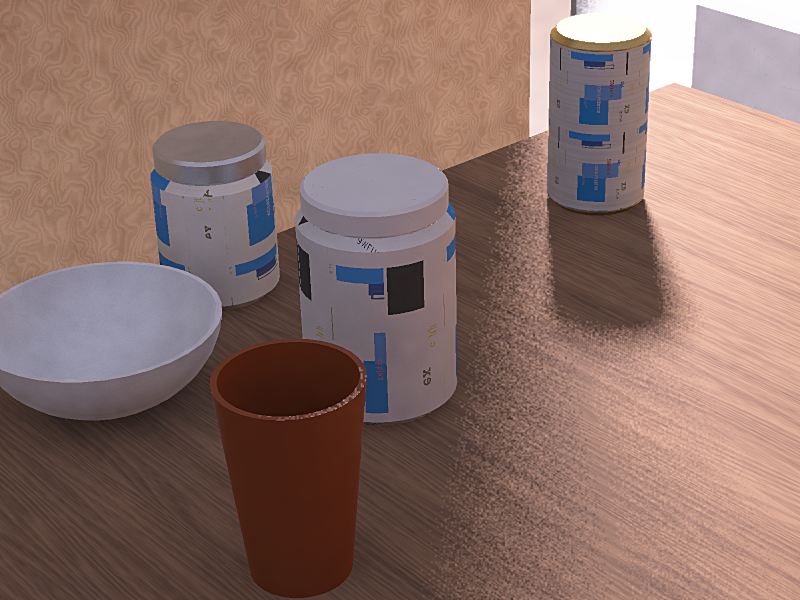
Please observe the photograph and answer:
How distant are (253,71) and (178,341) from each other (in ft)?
1.22

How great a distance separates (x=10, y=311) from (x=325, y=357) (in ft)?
0.84

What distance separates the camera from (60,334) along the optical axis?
0.93 m

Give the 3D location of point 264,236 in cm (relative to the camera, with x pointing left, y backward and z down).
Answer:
(8.2, -97.4, -3.8)

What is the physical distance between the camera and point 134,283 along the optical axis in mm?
945

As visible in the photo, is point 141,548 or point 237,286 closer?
point 141,548

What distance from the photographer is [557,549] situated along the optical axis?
76.9cm

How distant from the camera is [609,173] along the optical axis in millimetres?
1070

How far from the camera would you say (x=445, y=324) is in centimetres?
85.4

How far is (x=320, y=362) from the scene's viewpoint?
74.3 centimetres

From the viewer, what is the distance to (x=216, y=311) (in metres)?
0.89

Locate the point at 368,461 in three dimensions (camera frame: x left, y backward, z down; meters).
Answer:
(0.016, -0.838, 0.084)

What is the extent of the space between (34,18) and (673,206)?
0.45 m

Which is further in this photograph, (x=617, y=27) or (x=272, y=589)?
(x=617, y=27)

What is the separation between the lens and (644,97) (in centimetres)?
106.0

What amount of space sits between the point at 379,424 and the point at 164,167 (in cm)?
20.9

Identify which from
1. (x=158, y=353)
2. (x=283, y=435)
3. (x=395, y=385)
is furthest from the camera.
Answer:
(x=158, y=353)

